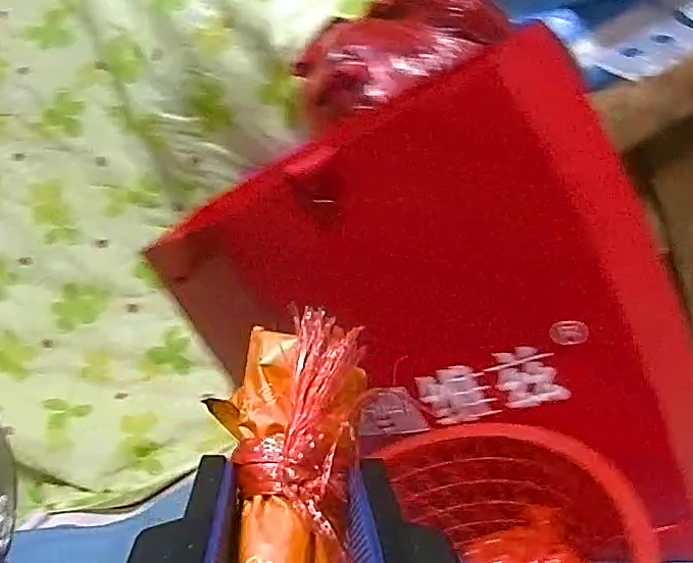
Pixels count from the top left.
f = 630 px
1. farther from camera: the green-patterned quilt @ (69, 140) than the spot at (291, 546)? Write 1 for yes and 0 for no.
1
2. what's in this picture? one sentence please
a gripper holds an orange wrapped bundle tied with shiny red string, near a big red bag with white lettering, a red basket-like thing and a pale cloth with a green leafy print.
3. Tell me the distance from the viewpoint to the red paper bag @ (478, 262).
29.5 cm
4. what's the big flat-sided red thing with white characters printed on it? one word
bag
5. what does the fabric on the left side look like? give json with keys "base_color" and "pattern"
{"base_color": "pale green", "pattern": "green leaves and small dark dots"}
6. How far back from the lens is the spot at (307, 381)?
12.2 cm
